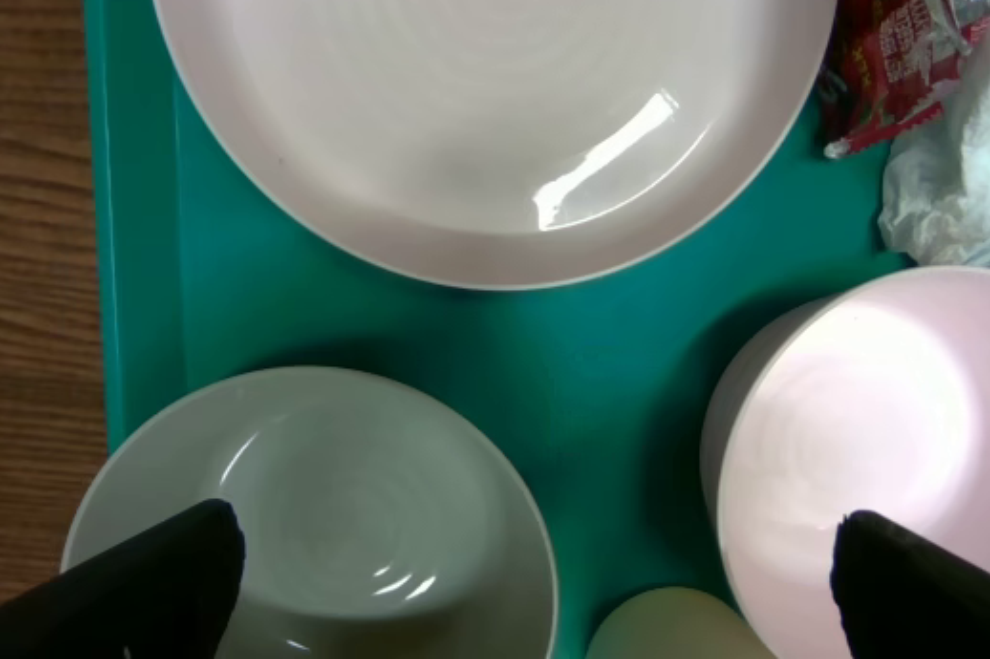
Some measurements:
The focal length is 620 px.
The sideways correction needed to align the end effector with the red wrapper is 0.091 m right.
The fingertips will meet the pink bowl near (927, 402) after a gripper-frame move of 0.129 m right, 0.043 m down and 0.101 m forward.
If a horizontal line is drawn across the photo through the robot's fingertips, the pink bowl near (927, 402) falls above it.
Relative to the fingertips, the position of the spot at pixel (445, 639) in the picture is lower.
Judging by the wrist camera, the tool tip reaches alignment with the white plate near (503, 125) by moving up.
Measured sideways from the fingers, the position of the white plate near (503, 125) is 0.011 m left.
